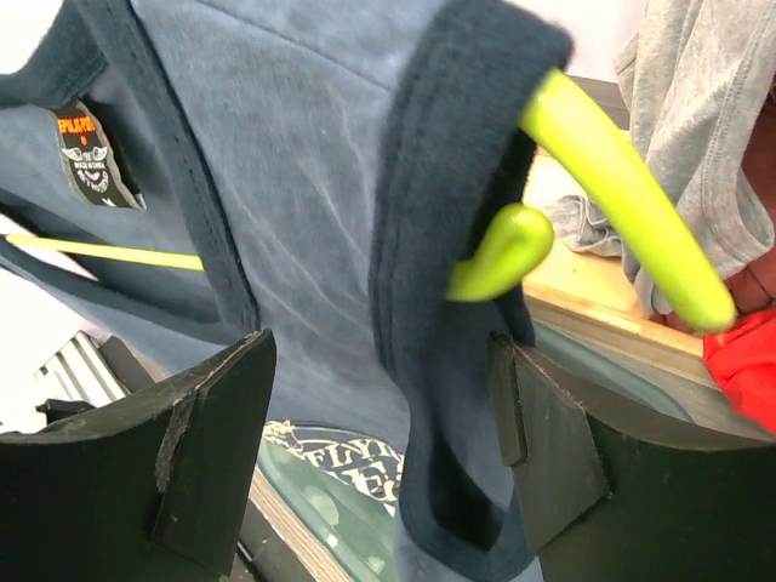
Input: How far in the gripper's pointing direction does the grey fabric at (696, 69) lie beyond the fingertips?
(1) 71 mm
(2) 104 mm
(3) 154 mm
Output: (3) 154 mm
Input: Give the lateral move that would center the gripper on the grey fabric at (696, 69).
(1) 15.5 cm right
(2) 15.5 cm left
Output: (1) 15.5 cm right
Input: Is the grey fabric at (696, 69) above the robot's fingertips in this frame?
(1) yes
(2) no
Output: (1) yes
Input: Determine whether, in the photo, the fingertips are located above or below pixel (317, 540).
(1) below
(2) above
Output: (2) above
